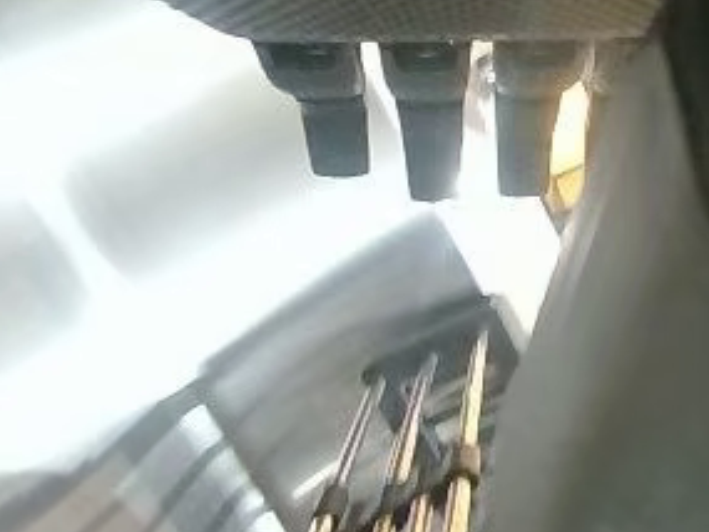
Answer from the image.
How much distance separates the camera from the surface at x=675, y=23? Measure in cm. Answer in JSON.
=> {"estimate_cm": 5.3}
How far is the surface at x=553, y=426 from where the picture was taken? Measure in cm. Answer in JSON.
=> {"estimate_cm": 6.6}
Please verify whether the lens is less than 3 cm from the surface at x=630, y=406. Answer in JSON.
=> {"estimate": false}
